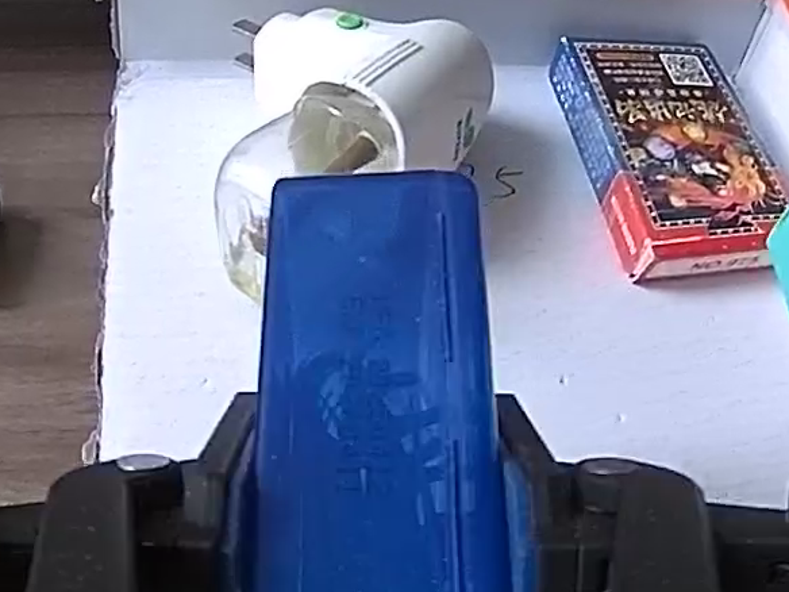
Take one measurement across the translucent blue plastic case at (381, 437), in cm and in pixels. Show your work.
Real span ≈ 3.0 cm
Edge pixels: (254, 440), (499, 436)
Apparent span = sqrt((499 - 254)^2 + (440 - 436)^2) = 245 px
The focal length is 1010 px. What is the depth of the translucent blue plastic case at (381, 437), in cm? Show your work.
Depth = focal length * real span / apparent span = 1010 * 3.0 / 245 = 12.4 cm
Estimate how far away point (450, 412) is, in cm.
12.2
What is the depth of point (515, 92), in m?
0.331
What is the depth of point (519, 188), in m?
0.305
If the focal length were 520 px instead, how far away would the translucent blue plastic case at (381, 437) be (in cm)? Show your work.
Depth = focal length * real span / apparent span = 520 * 3.0 / 245 = 6.4 cm
